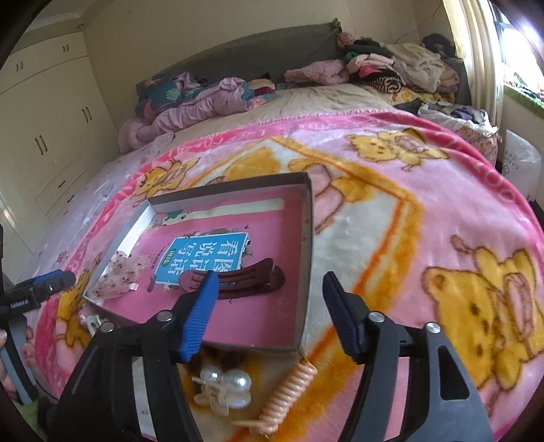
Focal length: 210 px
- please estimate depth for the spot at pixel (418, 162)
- 29.8 centimetres
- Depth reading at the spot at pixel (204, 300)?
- 9.2 centimetres
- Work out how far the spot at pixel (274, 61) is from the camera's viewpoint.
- 144.8 centimetres
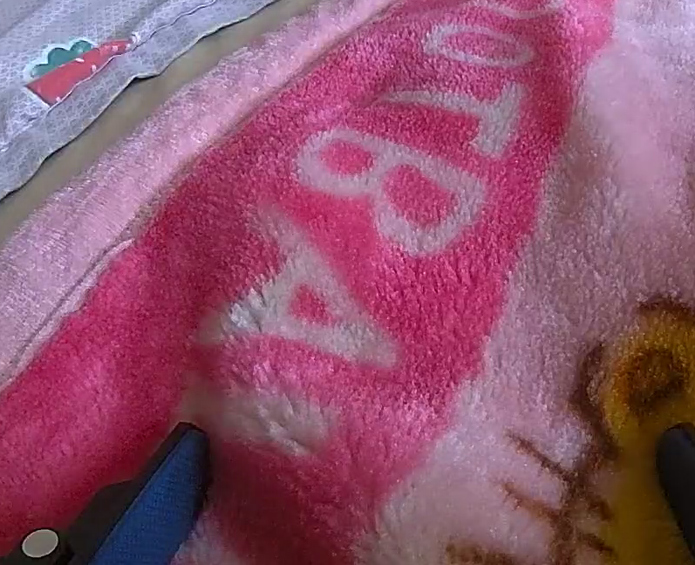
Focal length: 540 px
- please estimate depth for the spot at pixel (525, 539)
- 6.9 centimetres
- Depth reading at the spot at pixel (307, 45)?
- 19.0 centimetres
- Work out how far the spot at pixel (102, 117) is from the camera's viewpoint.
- 19.6 centimetres
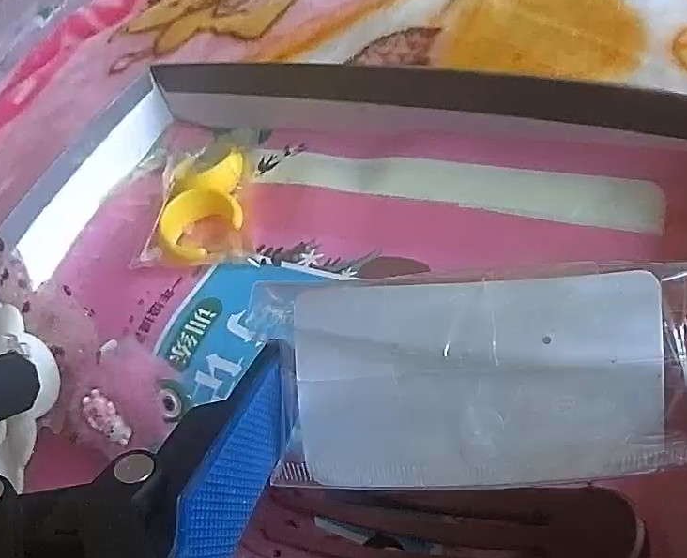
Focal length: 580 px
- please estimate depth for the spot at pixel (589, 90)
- 18.3 centimetres
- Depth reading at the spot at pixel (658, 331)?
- 8.9 centimetres
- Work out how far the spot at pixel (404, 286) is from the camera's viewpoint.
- 10.6 centimetres
